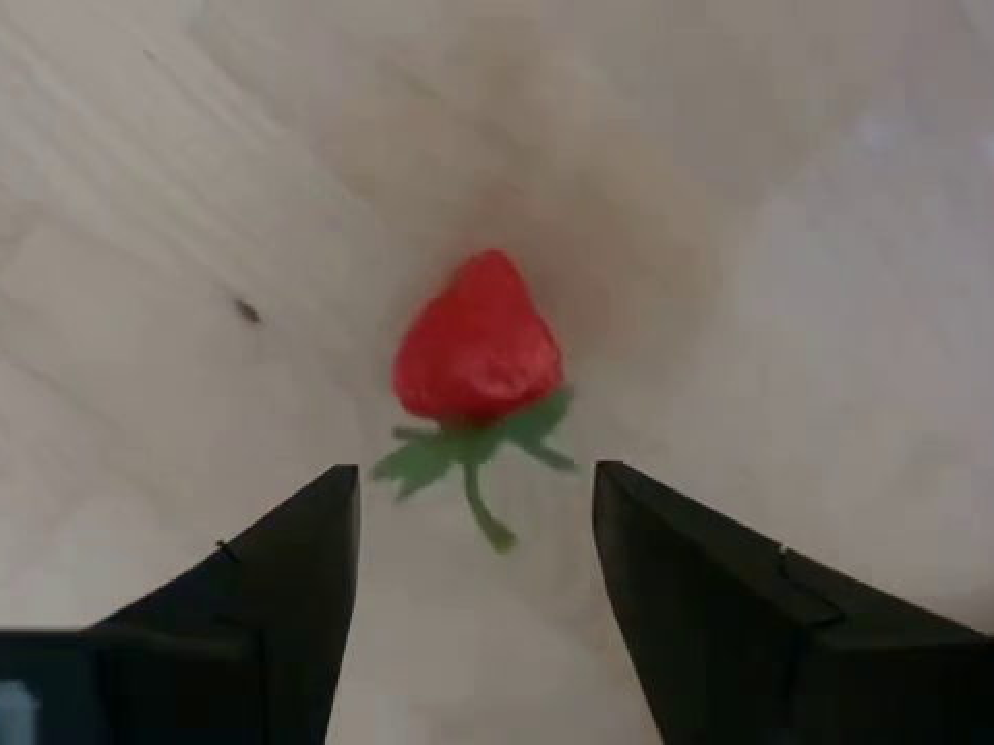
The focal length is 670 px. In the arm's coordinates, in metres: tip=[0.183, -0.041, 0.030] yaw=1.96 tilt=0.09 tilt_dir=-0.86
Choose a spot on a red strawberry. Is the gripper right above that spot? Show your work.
Red strawberry: at (471, 344)
Spot straight below the gripper: (475, 437)
Offset right in the picture ~ -0.001 m
Offset up in the picture ~ 0.018 m
Picture right, in the arm's axes = (cos(yaw), sin(yaw)) = (cos(1.96), sin(1.96)) = (-0.379, 0.925)
Picture up, in the arm's axes = (-sin(yaw), cos(yaw)) = (-0.925, -0.379)
Move = offset right * picture right + offset up * picture up = -0.001 * (-0.379, 0.925) + 0.018 * (-0.925, -0.379) = (-0.016, -0.008) m
Goal = tip + move = (0.183, -0.041) + (-0.016, -0.008) = (0.167, -0.049) m
Length of the move = sqrt((-0.016)**2 + (-0.008)**2) = 0.018 m
Lined up (within 0.02 m)? 0.018 < 0.02, so yes
